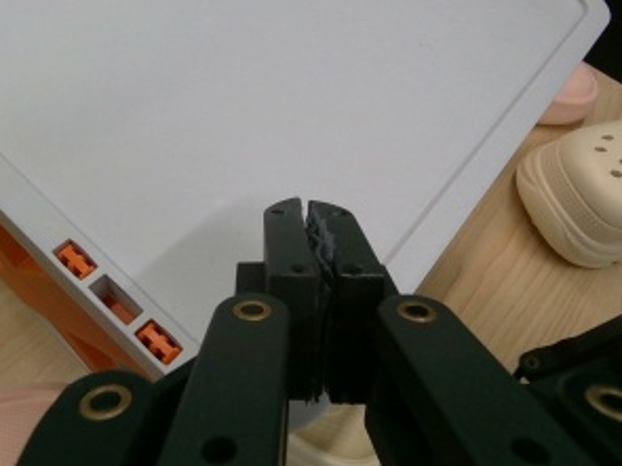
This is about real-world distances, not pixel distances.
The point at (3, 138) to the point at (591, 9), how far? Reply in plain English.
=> Looks like 23.2cm.
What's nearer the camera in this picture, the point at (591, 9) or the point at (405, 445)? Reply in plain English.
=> Should be the point at (405, 445).
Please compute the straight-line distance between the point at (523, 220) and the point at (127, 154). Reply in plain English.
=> 34.1cm
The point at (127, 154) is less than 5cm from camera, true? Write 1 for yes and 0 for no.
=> 0
